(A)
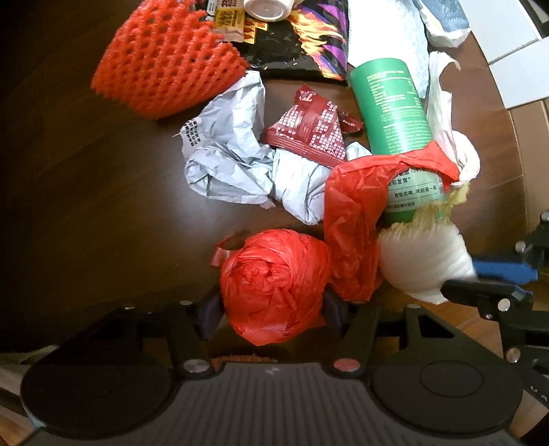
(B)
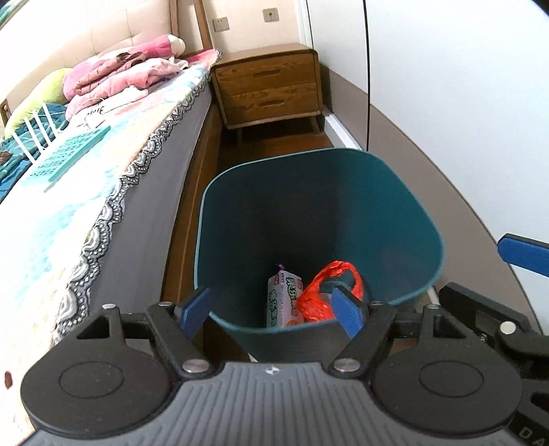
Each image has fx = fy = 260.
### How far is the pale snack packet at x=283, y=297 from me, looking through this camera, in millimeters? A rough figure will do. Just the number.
403

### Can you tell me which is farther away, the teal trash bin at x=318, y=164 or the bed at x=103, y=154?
bed

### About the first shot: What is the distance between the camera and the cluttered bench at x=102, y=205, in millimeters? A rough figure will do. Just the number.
185

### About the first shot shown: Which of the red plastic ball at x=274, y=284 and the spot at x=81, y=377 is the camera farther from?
red plastic ball at x=274, y=284

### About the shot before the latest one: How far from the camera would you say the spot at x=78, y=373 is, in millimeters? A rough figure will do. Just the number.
45

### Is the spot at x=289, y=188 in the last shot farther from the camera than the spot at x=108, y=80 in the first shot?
Yes.

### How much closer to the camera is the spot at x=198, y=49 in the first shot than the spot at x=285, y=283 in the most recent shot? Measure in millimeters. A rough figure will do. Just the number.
310

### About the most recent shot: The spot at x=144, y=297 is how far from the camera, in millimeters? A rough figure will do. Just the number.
339

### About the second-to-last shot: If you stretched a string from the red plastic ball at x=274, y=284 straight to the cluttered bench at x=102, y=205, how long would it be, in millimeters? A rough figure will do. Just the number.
166

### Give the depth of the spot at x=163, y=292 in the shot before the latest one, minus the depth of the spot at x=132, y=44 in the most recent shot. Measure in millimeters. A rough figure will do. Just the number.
-765

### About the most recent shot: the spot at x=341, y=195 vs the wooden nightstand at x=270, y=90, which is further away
wooden nightstand at x=270, y=90

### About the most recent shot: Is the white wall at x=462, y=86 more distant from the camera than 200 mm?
Yes.

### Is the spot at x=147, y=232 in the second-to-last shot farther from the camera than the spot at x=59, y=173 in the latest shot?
No.

